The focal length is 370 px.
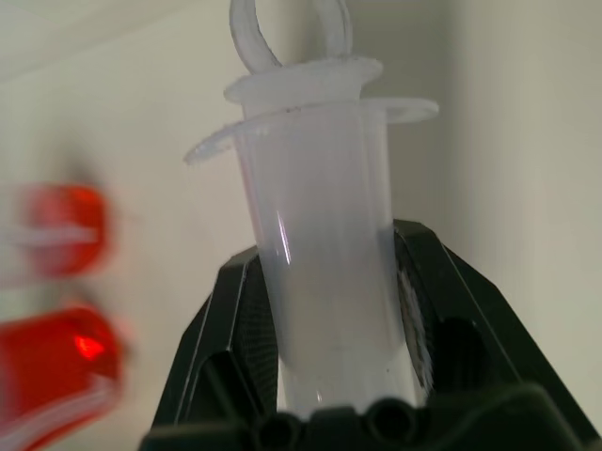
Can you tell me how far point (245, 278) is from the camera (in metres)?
0.08

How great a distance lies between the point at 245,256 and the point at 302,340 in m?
0.02

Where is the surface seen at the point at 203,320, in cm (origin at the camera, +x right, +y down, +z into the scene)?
(-1.7, 1.8, 6.8)

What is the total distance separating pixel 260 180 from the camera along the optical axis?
0.08 meters

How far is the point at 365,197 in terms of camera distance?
0.08 meters

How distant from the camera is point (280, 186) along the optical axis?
3.04 inches

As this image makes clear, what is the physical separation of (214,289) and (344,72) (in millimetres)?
51

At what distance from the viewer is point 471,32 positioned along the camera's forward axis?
0.438 ft

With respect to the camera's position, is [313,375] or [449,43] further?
[449,43]

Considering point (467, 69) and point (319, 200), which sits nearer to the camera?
point (319, 200)

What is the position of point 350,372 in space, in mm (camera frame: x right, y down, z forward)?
(12, 34, 85)

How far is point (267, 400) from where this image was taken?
0.228ft

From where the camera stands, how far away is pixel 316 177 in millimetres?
75

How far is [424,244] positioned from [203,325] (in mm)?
47

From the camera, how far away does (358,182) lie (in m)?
0.08

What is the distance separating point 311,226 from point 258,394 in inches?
1.32

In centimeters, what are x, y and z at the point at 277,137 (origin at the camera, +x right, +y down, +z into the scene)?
(-0.4, -1.8, 7.4)

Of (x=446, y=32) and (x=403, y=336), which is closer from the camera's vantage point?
(x=403, y=336)

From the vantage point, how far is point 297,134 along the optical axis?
0.07 metres

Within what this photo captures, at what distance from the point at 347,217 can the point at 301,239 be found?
1.1 cm
